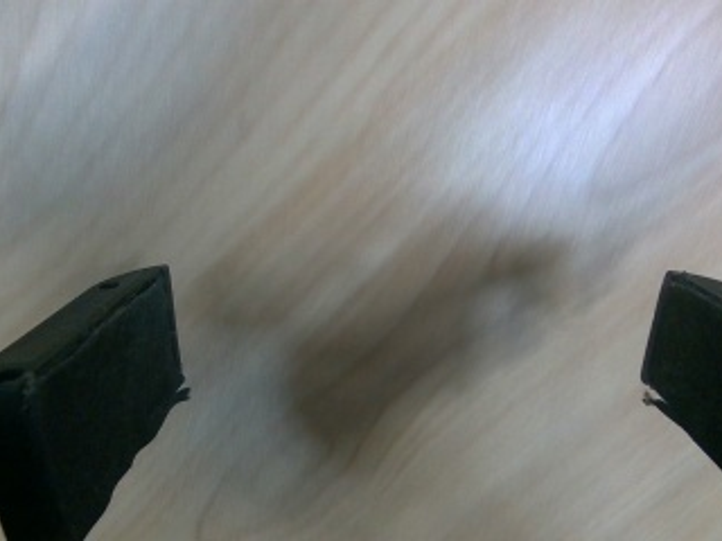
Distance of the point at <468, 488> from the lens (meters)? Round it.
around 0.13 meters
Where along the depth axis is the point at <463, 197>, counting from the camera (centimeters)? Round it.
around 11 centimeters
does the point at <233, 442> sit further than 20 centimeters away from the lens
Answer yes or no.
no
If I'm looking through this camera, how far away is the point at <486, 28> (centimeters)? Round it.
around 10 centimeters
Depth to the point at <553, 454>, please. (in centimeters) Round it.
around 13 centimeters
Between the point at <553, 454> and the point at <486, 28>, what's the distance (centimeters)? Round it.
around 11 centimeters
